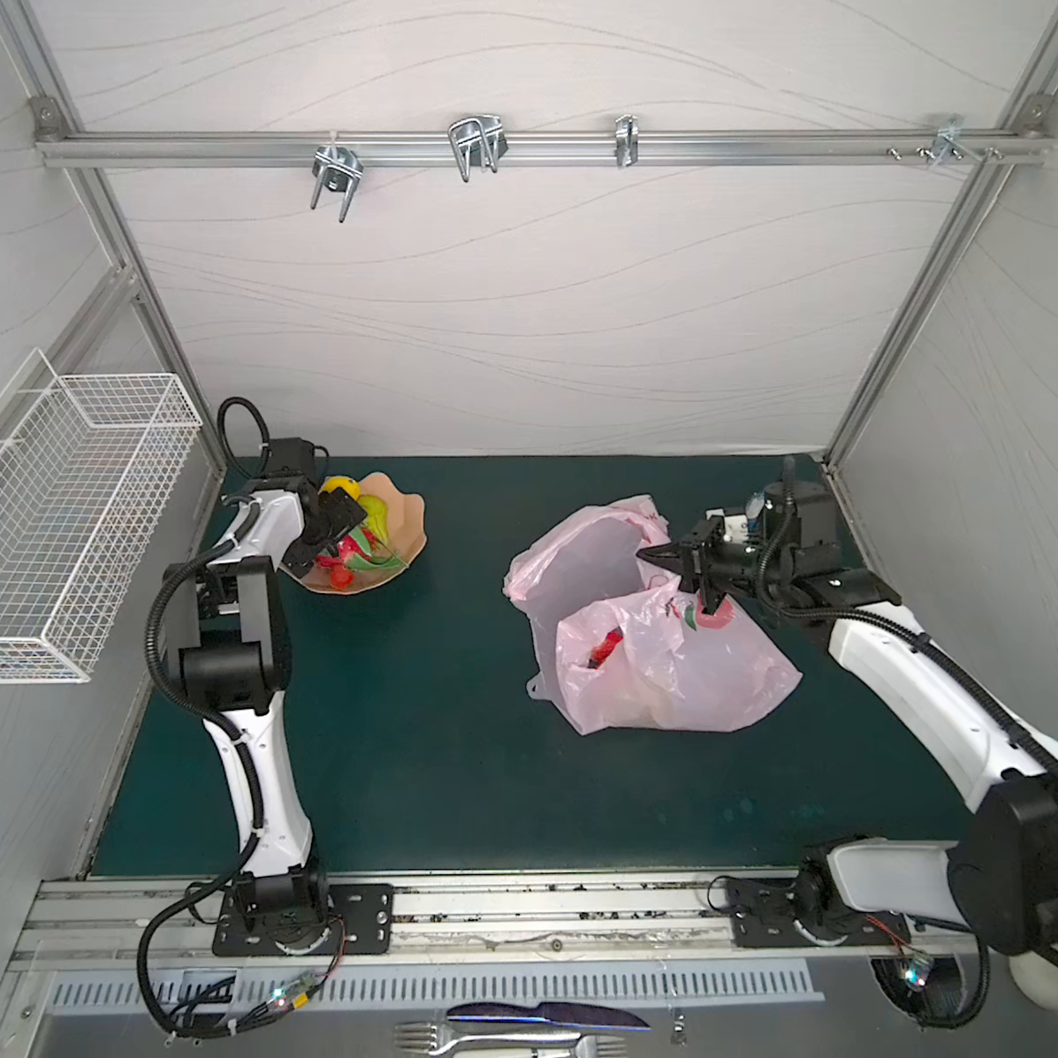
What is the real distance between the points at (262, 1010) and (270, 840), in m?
0.209
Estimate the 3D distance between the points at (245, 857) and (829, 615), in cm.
60.1
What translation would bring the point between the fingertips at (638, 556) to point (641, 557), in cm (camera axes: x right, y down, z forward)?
0.1, 0.0, -1.2
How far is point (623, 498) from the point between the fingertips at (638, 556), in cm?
14.0
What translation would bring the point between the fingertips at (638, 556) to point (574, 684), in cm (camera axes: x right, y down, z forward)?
-8.1, 15.8, -0.6
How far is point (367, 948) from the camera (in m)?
0.730
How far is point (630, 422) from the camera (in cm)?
123.1
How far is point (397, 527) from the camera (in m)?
1.109
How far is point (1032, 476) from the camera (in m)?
0.824
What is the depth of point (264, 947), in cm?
73.0
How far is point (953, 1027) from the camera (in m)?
0.684
